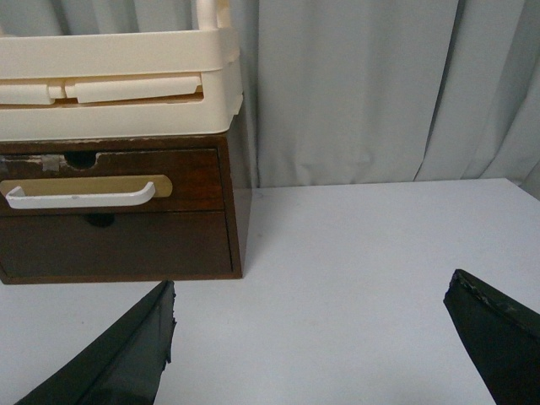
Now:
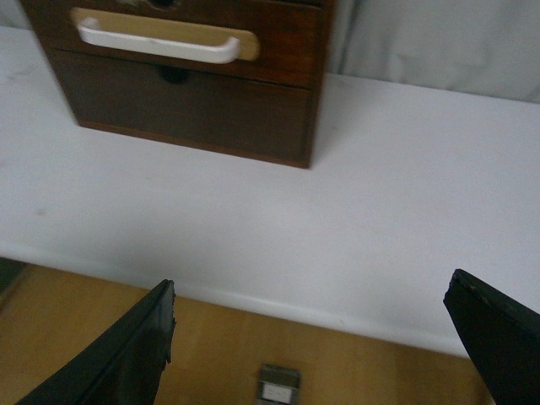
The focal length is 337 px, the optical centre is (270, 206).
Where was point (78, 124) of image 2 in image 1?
[5, 283]
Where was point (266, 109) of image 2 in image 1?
[190, 233]
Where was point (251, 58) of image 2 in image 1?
[165, 195]
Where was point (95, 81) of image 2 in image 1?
[22, 238]
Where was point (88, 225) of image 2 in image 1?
[13, 392]
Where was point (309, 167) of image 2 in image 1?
[241, 276]
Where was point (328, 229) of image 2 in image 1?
[269, 332]
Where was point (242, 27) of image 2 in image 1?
[155, 172]
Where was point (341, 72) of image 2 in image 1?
[259, 186]
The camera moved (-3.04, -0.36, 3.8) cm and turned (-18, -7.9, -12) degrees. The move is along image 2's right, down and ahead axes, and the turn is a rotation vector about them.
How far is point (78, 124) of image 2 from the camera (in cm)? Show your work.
Same point in image 1: (5, 283)
Lens distortion: small
With the camera's turn undone = (5, 283) rotated by (18, 7.9, 12) degrees = (74, 127)
Parallax in x = 74 − 78 = -4 px, too small to triangulate
Depth by eye ≈ 49.5 cm
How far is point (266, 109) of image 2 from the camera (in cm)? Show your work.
Same point in image 1: (190, 233)
Lens distortion: small
With the camera's turn undone = (190, 233) rotated by (18, 7.9, 12) degrees = (243, 114)
Parallax in x = 243 − 266 = -23 px
Pixels from centre = 243 − 270 = -27 px
Depth = (focal length × move right − pixels from centre × move ahead) / parallax = (337 × (-3.04) − (-27) × 3.8) / (-23) = (-1024.48 − (-102.6)) / (-23) = -921.88 / (-23) = 40.1 cm
